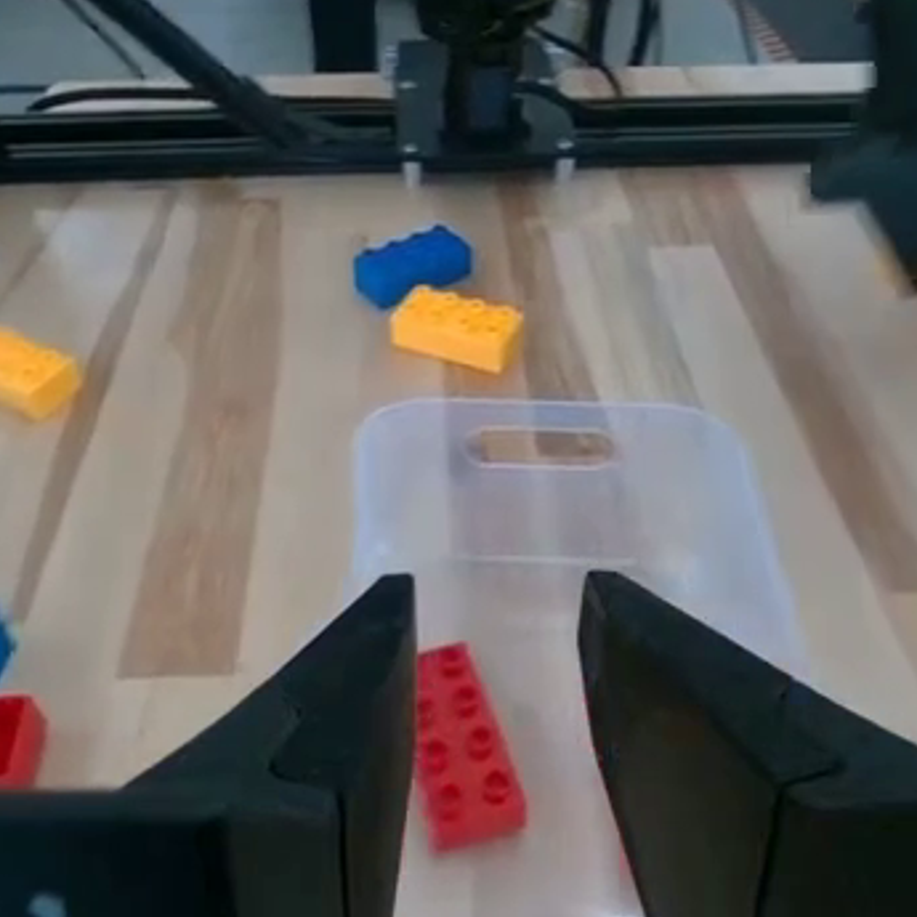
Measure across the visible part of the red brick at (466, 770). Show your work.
Physical span ≈ 6.7 cm
Edge pixels: (442, 646), (481, 844)
Span in pixels = sqrt((481 - 442)^2 + (844 - 646)^2) = 202 px
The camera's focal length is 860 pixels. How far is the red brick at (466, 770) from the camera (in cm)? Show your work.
Depth = focal length * physical span / span in pixels = 860 * 6.7 / 202 = 28.5 cm
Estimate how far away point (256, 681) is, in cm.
33.2
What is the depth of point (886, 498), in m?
0.393
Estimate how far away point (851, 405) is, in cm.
43.7
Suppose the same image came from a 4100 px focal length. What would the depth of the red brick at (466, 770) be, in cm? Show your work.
Depth = focal length * physical span / span in pixels = 4100 * 6.7 / 202 = 136.0 cm
